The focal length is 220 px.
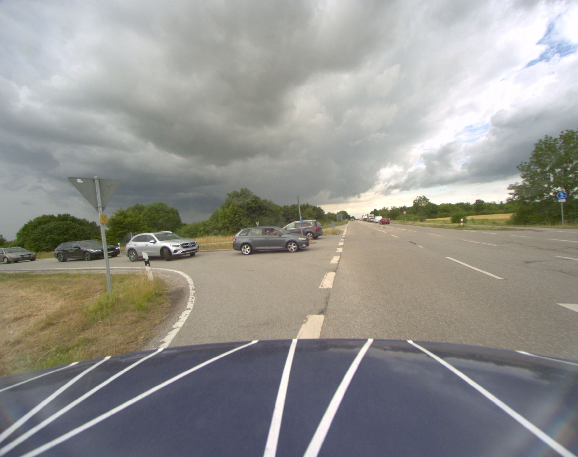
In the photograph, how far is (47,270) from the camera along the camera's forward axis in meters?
13.9

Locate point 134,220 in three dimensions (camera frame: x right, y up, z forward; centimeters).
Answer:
(-2434, 122, 3599)

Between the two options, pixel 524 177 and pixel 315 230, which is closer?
pixel 315 230

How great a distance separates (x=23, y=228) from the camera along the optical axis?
4678cm

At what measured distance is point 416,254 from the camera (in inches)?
372

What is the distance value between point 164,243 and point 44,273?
7784 millimetres

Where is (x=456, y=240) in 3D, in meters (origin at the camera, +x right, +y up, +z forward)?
(10.46, -0.73, 13.61)

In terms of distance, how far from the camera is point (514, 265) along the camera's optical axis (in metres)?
6.69

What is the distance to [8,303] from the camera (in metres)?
6.92

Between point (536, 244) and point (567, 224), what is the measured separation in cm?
1527

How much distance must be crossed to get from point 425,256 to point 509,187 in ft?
74.1

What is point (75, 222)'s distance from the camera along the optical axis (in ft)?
167

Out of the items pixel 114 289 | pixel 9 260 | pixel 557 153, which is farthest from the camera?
pixel 9 260

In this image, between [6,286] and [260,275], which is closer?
[260,275]

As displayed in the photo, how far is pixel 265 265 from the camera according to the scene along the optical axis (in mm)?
9204

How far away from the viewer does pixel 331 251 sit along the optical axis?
459 inches

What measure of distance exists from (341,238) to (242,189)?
3257 centimetres

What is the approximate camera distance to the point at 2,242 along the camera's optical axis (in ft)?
238

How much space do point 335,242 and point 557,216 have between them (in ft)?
76.3

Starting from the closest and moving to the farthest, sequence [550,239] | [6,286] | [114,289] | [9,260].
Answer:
[114,289] → [6,286] → [550,239] → [9,260]

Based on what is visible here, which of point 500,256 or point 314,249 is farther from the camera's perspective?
point 314,249

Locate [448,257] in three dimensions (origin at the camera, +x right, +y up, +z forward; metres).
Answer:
(6.14, -1.12, 8.41)

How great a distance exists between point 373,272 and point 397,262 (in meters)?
1.87
